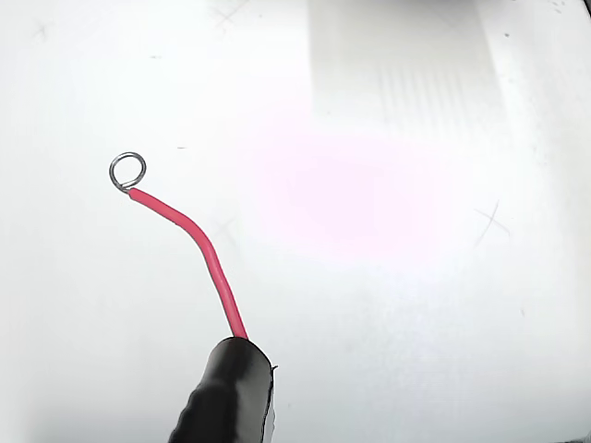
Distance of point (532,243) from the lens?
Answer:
about 10.1 inches
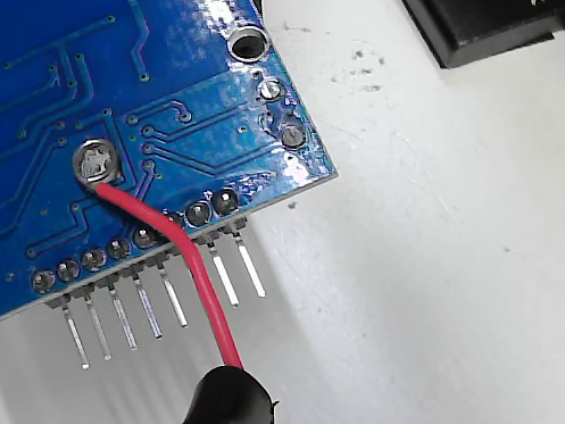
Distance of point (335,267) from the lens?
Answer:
about 8.6 inches
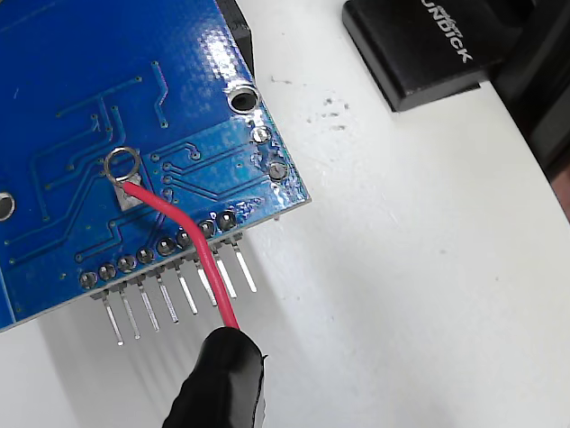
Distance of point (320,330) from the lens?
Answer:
about 8.6 inches
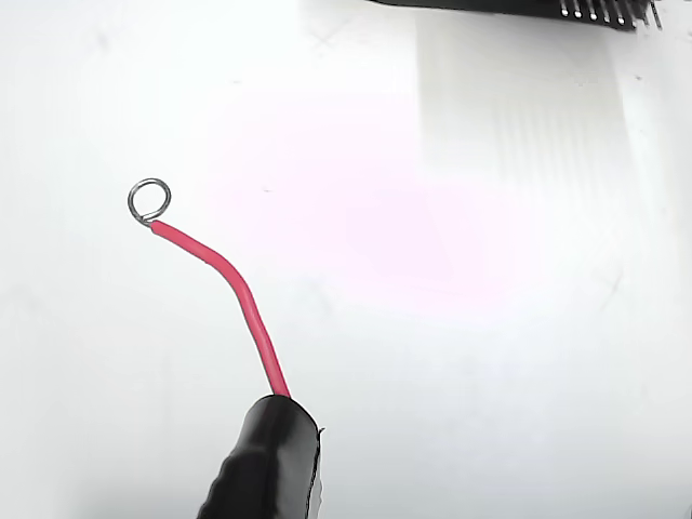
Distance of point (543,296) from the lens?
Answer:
about 10.5 inches
